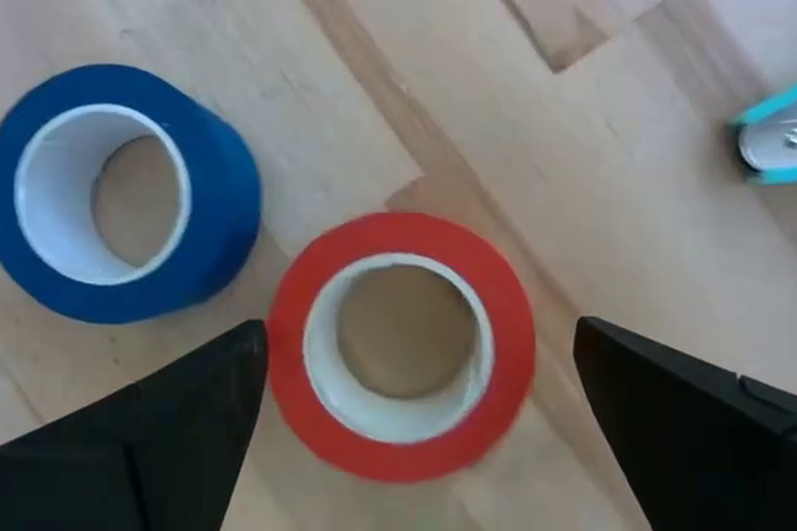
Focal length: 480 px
For someone facing the lens head-on, which arm, left or right, could reach the blue tape roll at (101, 105) without crossing their body?
Right.
For a person standing where the camera is and facing the same way, which hand, right or left, is nearer to the blue tape roll at (101, 105)?
Left.
